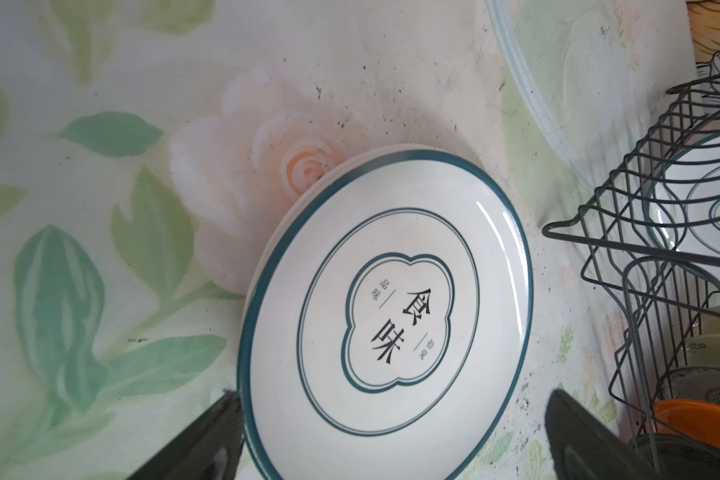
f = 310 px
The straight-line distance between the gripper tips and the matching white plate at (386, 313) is 3 inches.
